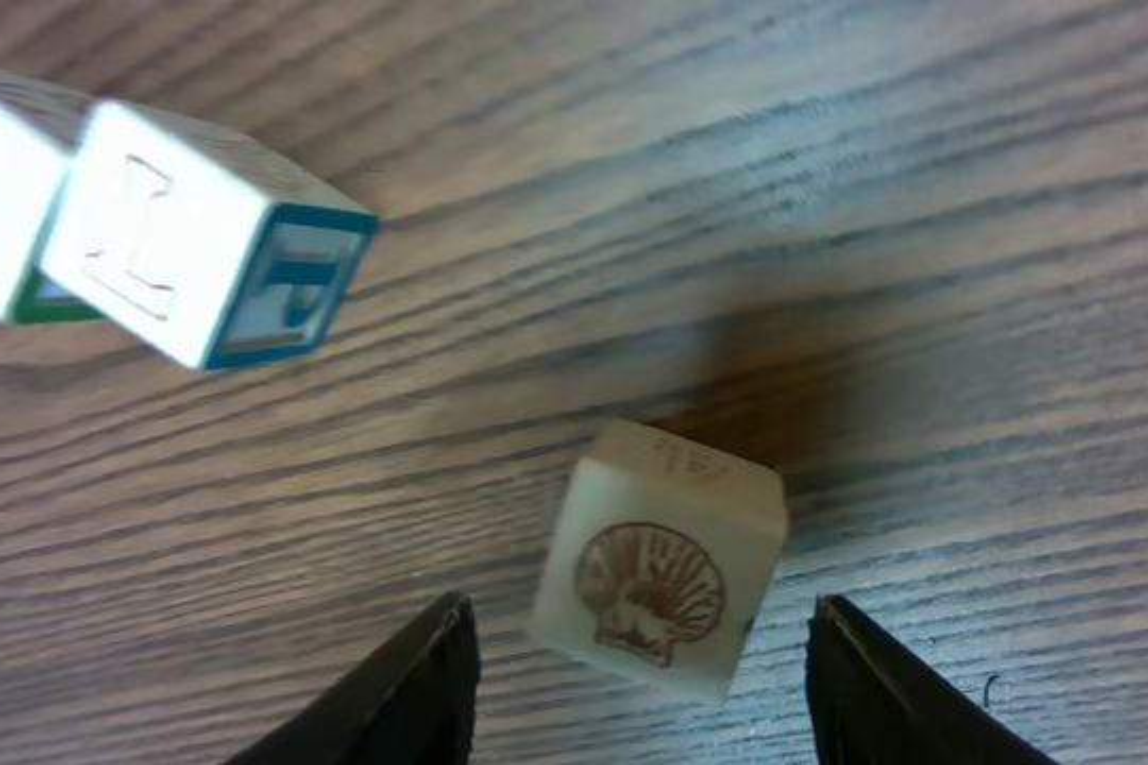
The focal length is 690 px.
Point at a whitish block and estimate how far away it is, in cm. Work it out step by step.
Location: (24, 113)
Edge pixels: (31, 81), (31, 321)
Size in pixels = 321 - 81 = 240 px
Actual size ≈ 4.0 cm
Depth = focal length * actual size / size in pixels = 690 * 4.0 / 240 = 11.5 cm
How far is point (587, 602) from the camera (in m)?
0.085
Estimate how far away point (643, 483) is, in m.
0.085
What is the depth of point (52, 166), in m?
0.103
